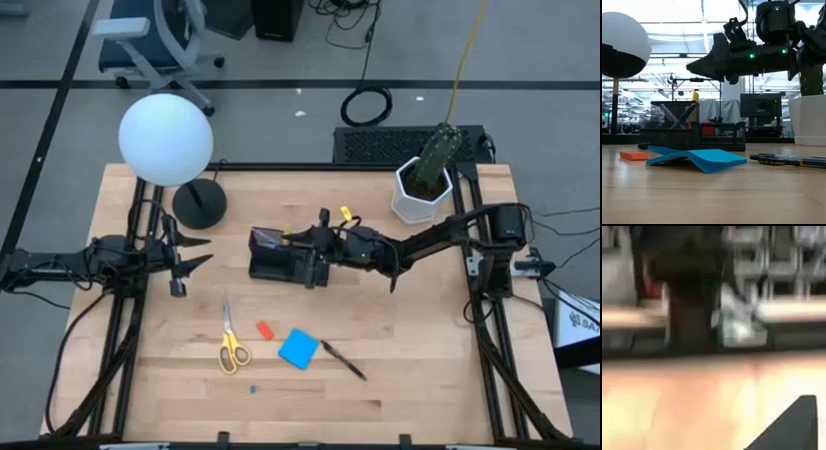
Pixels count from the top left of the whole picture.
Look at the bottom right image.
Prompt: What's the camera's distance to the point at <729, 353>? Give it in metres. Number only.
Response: 0.491

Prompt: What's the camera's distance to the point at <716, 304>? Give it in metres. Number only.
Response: 0.485

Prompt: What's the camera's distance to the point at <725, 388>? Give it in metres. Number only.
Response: 0.435

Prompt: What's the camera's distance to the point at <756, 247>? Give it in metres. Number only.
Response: 2.036

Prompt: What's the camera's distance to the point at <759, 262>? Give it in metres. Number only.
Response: 2.050

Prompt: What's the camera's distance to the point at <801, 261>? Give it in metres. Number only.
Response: 2.023

